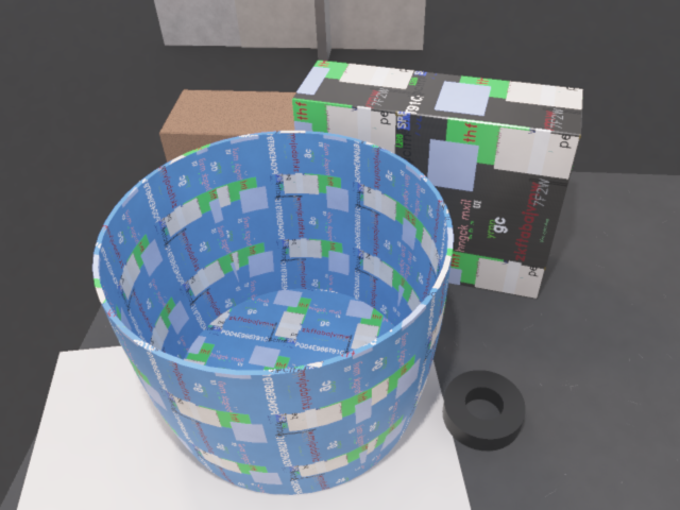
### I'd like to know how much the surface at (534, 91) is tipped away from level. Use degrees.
0

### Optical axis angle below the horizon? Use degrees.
44

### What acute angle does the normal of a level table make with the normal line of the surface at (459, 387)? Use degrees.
0

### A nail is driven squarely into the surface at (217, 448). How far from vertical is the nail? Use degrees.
85

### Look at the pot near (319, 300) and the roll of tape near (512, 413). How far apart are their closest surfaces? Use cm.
1.9

